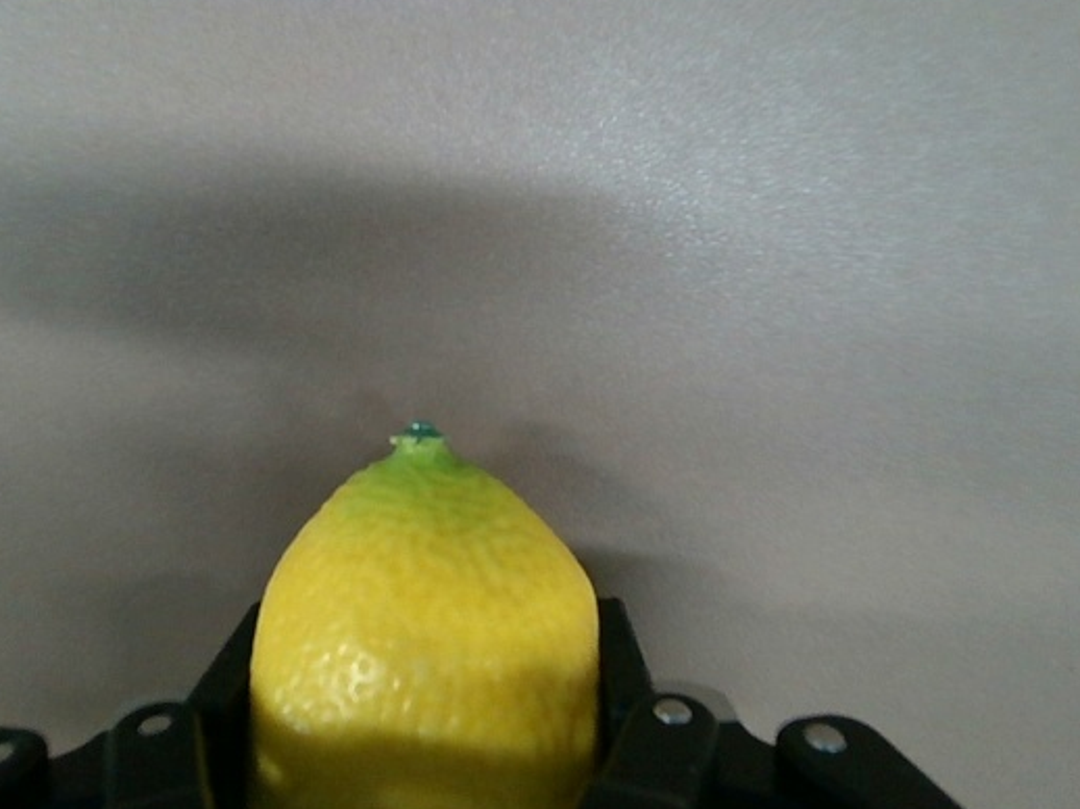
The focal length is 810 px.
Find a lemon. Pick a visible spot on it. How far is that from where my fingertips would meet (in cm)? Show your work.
Where the fingertips would meet: pixel (437, 632), depth ≈ 16.4 cm
Lemon: pixel (424, 664), depth ≈ 10.7 cm
Forward = object depth - fingertip depth = 10.7 - 16.4 = -5.7 cm
Right of the fingertips ≈ 0.2 cm
Down from the fingertips ≈ -1.6 cm
Total distance = sqrt(forward^2 + right^2 + down^2) = sqrt((-5.7)^2 + 0.2^2 + (-1.6)^2) = 5.9 cm
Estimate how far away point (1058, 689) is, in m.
0.167
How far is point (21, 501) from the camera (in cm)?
16.6
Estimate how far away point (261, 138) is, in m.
0.153
